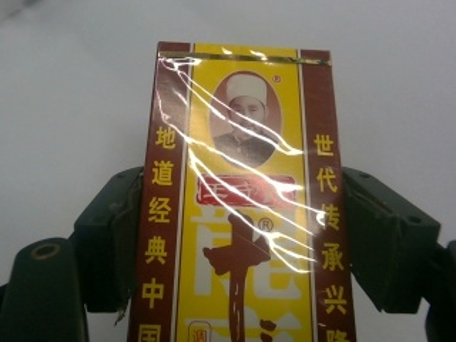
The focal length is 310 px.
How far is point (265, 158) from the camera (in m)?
0.089
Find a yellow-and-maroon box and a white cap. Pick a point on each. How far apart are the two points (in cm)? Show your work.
Yellow-and-maroon box: at (244, 278), depth ≈ 7.8 cm
White cap: at (247, 84), depth ≈ 9.6 cm
Offset in the image plane ≈ 5.4 cm
Depth offset = 9.6 - 7.8 = 1.8 cm
Distance = sqrt(offset in the image plane^2 + depth offset^2) = sqrt(5.4^2 + 1.8^2) = 5.7 cm
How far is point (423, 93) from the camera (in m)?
0.169
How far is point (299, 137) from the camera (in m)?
0.091
